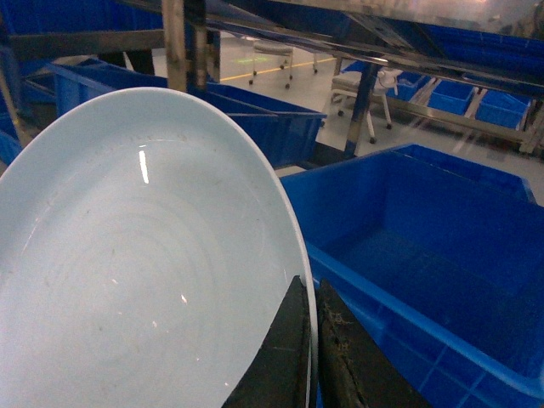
From this vantage point, how far off is the spot at pixel (178,269) in m?
Answer:
0.129 m
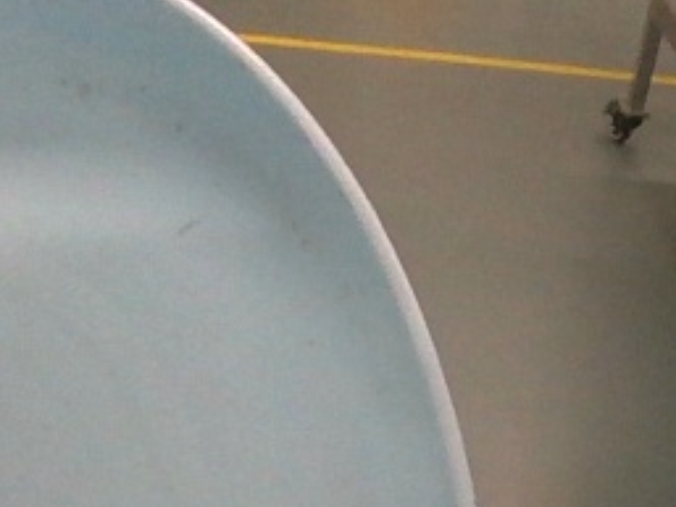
From this vantage point, how far off is the spot at pixel (393,285) in m?
Answer:
0.098 m
